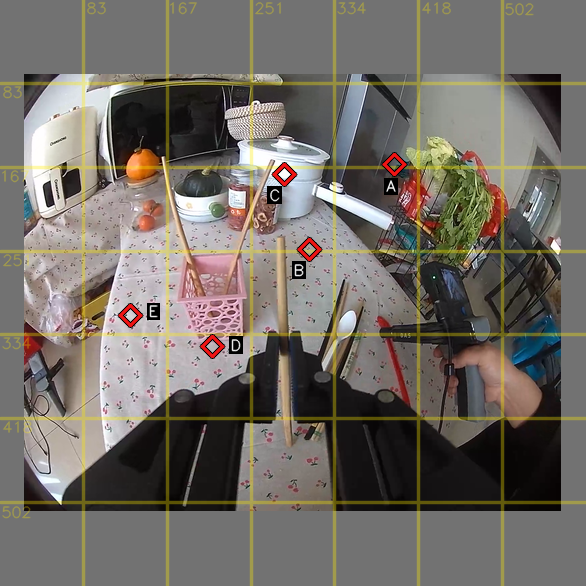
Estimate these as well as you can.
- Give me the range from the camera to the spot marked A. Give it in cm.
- approx. 104 centimetres
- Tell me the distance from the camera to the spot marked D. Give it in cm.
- approx. 27 centimetres
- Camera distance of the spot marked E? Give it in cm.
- approx. 27 centimetres
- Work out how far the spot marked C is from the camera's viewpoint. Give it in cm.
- approx. 40 centimetres
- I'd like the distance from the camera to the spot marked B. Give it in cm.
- approx. 45 centimetres
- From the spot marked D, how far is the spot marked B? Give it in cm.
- approx. 29 centimetres
